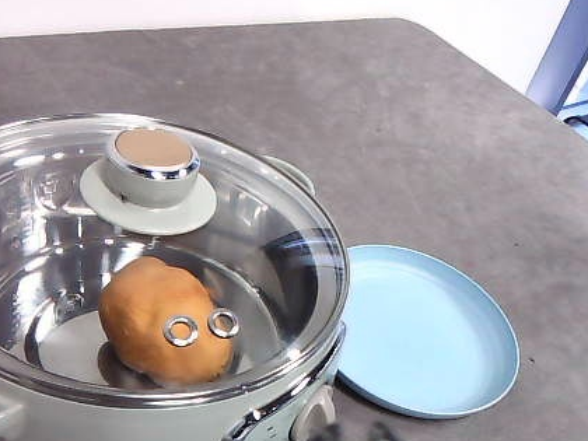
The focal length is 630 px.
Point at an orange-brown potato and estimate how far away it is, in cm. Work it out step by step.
Position in the image: (146, 312)
Edge pixels: (127, 367), (207, 287)
Span in pixels = √((207 − 127)² + (367 − 287)²) = 113 px
Actual span ≈ 6.9 cm
Distance = focal length × actual span / span in pixels = 630 × 6.9 / 113 = 38.5 cm
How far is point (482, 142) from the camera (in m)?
0.904
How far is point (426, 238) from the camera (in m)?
0.694
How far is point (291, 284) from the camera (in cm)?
44.3
